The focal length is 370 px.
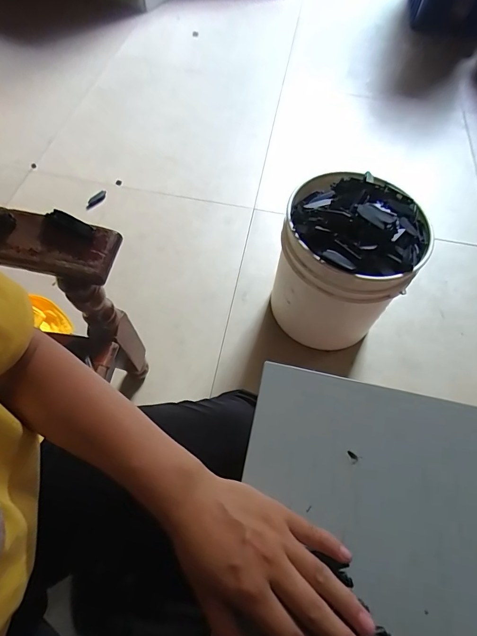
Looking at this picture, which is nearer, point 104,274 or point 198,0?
point 104,274

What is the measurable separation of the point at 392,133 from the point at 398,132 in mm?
44

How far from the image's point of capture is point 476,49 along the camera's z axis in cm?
169.5

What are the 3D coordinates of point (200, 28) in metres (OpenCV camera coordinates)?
(-0.208, -1.586, 2.004)

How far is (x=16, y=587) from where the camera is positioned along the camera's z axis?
0.914 ft

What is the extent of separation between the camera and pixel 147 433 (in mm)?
309

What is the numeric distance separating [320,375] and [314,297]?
0.479 m

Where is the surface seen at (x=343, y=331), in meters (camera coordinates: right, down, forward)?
(0.278, 0.037, 0.967)

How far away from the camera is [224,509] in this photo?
27.2cm

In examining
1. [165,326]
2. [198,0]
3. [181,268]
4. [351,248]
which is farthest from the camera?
[198,0]

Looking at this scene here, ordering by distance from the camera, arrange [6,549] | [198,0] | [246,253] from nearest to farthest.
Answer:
[6,549] < [246,253] < [198,0]

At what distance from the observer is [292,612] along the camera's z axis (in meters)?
0.234

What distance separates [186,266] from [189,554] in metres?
0.912

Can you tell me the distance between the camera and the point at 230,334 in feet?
3.313

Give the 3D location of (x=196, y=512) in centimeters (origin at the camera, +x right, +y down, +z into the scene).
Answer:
(-3.1, 14.3, 27.0)

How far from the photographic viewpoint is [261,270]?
3.883 ft

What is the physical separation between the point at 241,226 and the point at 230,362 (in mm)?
446

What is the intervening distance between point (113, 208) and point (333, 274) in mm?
897

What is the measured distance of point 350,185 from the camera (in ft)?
2.502

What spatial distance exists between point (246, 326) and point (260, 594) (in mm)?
798

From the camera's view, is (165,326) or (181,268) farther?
(181,268)

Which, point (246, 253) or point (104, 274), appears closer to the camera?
point (104, 274)

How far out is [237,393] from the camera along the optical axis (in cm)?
48.5
